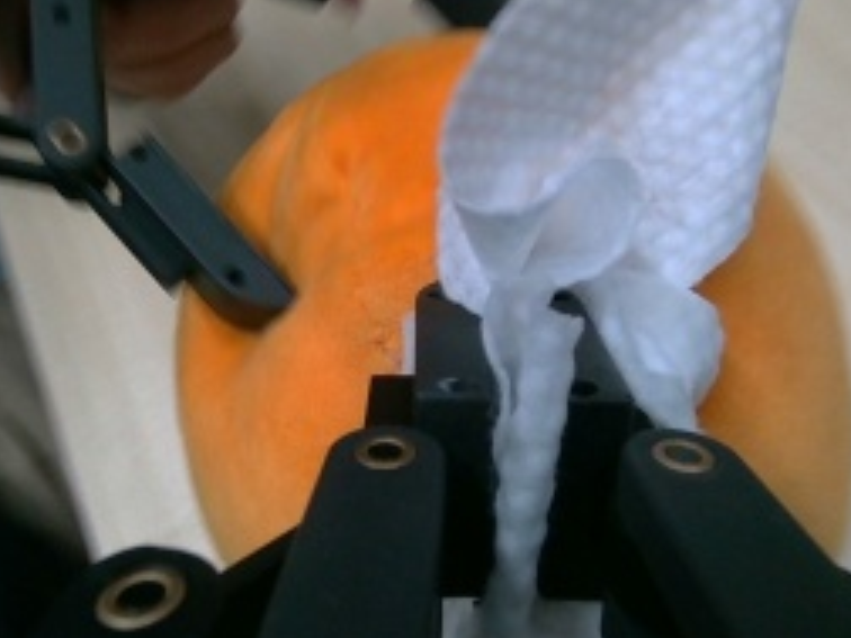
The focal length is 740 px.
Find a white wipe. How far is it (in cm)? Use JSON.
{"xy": [616, 102], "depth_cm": 9.2}
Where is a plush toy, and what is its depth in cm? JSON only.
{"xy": [332, 194], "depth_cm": 11.9}
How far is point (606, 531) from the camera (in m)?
0.077
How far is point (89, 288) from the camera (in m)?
0.231
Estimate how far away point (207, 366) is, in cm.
12.4
